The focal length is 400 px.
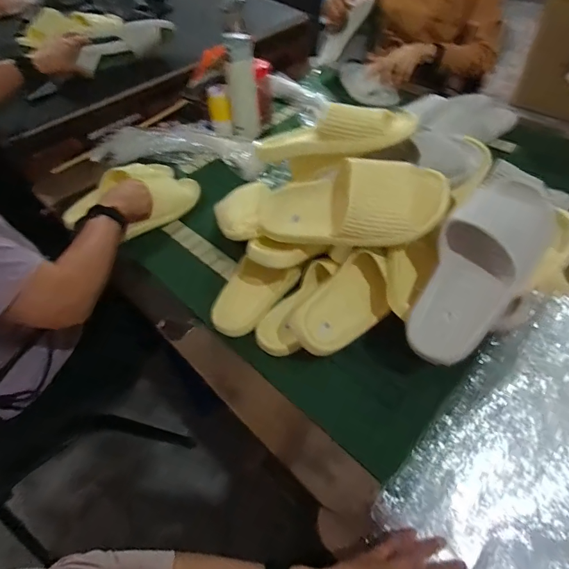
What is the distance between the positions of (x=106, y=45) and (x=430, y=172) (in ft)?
2.763

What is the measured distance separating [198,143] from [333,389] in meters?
0.669

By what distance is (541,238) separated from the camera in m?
0.504

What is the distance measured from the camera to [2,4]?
1269 millimetres

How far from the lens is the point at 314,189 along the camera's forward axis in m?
0.599

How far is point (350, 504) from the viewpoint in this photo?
1.539 feet

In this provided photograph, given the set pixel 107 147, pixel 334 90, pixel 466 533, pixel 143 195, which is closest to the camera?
pixel 466 533

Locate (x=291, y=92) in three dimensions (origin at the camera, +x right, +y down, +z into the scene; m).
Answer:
(0.017, -0.499, 1.049)

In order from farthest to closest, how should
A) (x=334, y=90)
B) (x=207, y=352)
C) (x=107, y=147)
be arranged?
1. (x=334, y=90)
2. (x=107, y=147)
3. (x=207, y=352)

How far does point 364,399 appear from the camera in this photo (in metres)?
0.561

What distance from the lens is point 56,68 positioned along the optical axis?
0.856m

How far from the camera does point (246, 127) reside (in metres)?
0.959

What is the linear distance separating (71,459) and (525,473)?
1.084 metres

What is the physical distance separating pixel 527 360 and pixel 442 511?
8.21 inches

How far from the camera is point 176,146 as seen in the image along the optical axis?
37.04 inches

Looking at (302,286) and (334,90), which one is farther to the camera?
(334,90)

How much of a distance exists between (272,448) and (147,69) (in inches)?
37.54

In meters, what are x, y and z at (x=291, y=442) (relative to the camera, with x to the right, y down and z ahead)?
(0.009, 0.203, 0.520)

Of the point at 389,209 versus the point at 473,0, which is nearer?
the point at 389,209

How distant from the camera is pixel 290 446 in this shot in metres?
0.518

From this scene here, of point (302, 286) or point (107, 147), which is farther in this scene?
point (107, 147)

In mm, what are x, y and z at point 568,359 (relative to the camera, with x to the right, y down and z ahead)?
(347, 91, 492)

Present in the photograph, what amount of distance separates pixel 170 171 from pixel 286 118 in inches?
15.86
